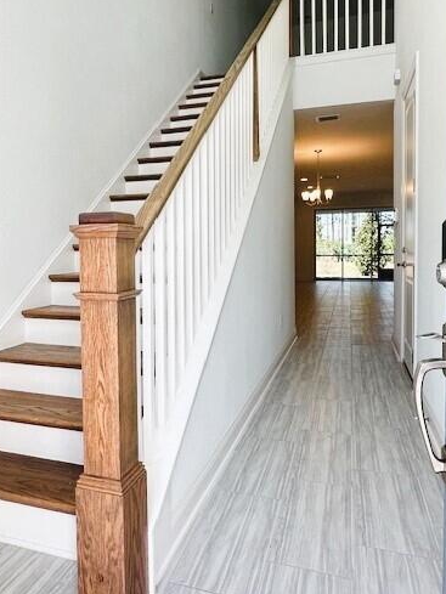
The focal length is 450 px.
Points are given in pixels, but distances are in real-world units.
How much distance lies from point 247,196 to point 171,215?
4.01 ft

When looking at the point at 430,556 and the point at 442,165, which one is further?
the point at 442,165

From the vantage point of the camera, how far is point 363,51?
14.4 ft

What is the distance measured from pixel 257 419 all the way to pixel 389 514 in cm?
109

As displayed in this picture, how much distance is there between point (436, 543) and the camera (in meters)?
1.78

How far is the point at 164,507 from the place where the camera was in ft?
5.42

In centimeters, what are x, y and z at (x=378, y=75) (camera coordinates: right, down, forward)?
(153, -219, 440)

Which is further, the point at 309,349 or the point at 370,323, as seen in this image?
the point at 370,323

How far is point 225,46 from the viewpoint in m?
6.17

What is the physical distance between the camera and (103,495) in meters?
1.38

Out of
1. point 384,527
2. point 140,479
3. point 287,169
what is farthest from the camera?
point 287,169

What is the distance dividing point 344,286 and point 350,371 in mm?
9151

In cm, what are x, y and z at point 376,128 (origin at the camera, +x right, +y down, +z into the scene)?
(193, -214, 566)

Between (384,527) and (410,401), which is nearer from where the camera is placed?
(384,527)

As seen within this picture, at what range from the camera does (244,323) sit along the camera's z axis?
2812 millimetres

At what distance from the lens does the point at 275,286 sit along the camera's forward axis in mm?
3816

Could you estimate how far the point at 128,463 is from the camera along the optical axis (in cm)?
141

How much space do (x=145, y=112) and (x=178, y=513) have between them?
3.23m

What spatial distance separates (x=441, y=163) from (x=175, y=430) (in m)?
1.89

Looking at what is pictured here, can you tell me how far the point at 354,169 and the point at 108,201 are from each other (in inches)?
291

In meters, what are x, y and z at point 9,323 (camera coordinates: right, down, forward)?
(-1.13, 0.14, 2.36)

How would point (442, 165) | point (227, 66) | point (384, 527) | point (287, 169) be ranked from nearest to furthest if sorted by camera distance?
point (384, 527) → point (442, 165) → point (287, 169) → point (227, 66)

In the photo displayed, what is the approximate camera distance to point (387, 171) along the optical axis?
9748 mm
